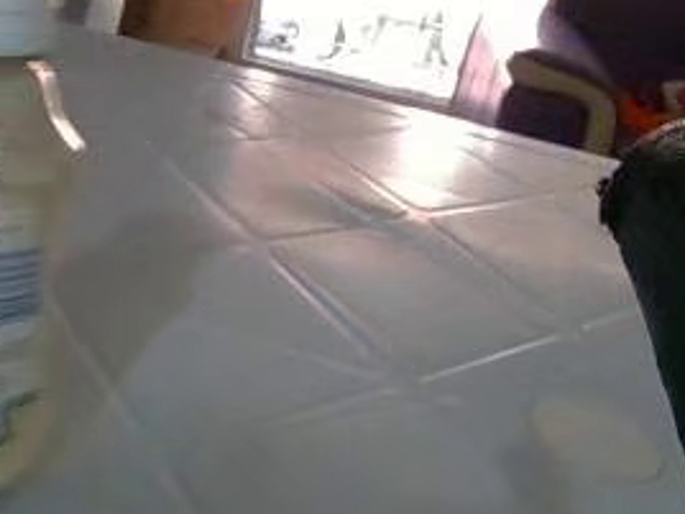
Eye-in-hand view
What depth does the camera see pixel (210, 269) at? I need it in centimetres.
around 43.1cm
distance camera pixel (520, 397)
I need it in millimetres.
around 405mm
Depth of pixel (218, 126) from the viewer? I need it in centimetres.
around 59.9cm
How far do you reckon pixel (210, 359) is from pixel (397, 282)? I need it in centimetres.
around 12.5cm
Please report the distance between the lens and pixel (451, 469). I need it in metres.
around 0.352m
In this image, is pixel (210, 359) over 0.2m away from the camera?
yes
